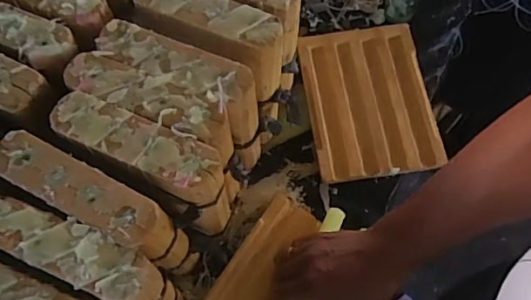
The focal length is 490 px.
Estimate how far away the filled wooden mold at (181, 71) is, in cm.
51.6
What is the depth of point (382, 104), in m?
0.656
